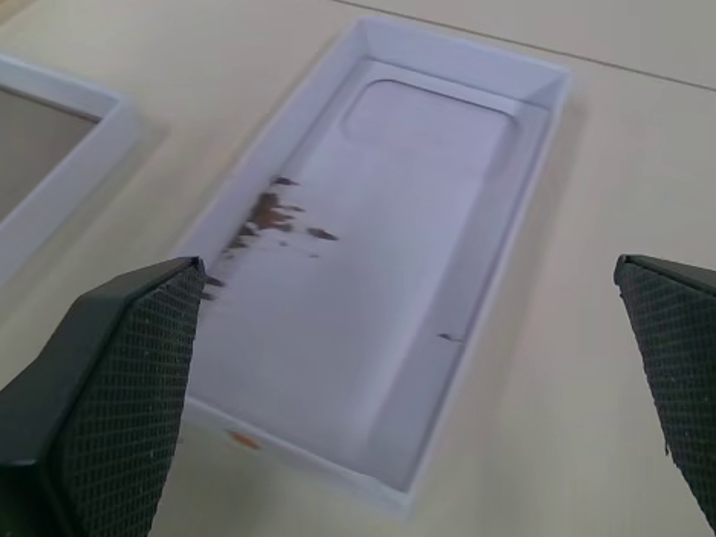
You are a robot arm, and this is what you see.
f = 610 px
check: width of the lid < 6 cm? nope
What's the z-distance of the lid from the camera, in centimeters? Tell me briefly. Around 22.1 cm.
